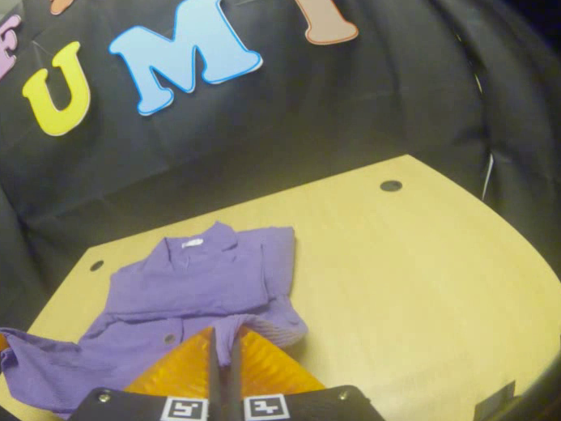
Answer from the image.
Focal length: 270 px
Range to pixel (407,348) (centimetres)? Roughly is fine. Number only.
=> 24
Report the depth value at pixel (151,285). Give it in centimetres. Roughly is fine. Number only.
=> 42
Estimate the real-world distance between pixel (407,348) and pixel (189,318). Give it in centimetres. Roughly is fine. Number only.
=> 32
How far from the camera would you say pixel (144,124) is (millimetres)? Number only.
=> 572
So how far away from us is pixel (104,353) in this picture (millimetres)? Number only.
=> 289
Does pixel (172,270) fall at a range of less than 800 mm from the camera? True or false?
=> True
